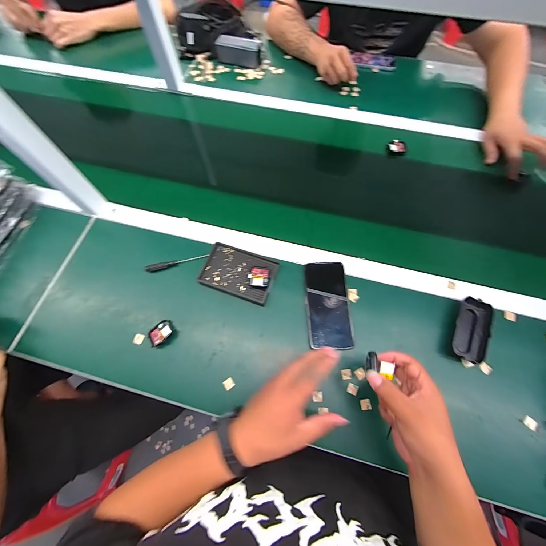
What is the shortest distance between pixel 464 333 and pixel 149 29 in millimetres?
962

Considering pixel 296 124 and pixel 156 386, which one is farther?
pixel 296 124

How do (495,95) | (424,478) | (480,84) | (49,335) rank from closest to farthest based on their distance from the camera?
(424,478)
(49,335)
(495,95)
(480,84)

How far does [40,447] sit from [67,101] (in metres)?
1.18

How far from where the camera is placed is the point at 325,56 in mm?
677

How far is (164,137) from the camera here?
1240 mm

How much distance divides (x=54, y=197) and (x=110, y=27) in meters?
0.71

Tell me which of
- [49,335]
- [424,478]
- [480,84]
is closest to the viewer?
[424,478]

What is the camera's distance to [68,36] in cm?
79.1

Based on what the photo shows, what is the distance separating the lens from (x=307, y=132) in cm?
75.0

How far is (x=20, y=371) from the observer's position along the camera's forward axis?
567 mm

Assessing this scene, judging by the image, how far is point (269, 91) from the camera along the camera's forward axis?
0.76 meters

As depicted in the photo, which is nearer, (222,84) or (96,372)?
(96,372)

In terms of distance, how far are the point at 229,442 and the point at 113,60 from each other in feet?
4.22

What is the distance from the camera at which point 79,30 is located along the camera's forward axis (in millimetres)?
802

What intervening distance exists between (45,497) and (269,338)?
0.65m

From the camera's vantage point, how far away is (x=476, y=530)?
0.27m

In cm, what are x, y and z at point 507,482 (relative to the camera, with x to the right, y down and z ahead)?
(36.9, 33.0, 39.1)

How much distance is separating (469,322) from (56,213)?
0.89m

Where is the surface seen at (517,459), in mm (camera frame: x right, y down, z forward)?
(380, 290, 387)

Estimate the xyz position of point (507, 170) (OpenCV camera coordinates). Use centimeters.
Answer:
(55.2, -24.1, 58.5)

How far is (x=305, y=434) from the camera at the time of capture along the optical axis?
12.03 inches

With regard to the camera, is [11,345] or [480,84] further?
[480,84]
